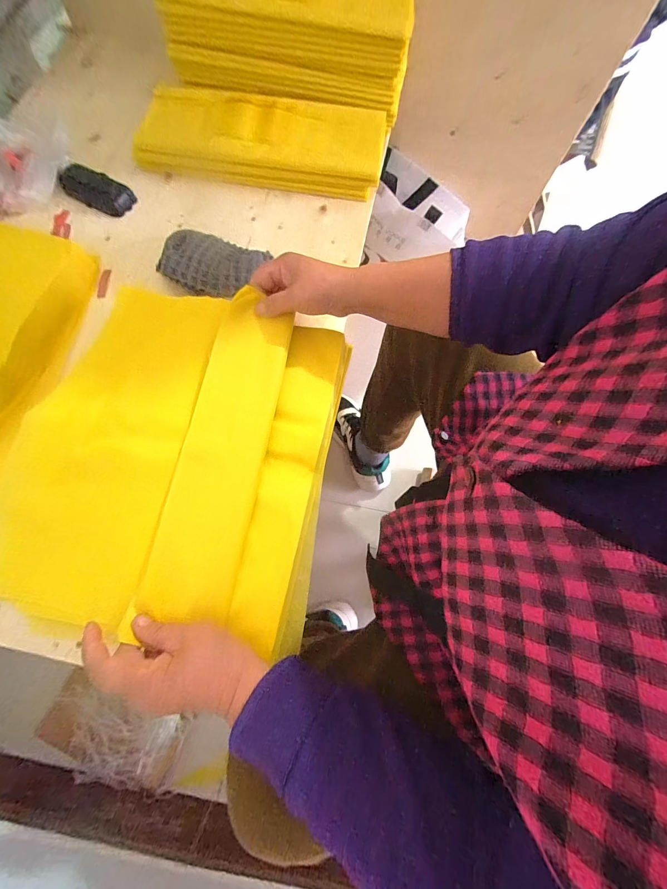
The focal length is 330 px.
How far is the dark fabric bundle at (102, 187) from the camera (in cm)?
50.1
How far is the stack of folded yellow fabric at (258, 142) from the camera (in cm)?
52.0
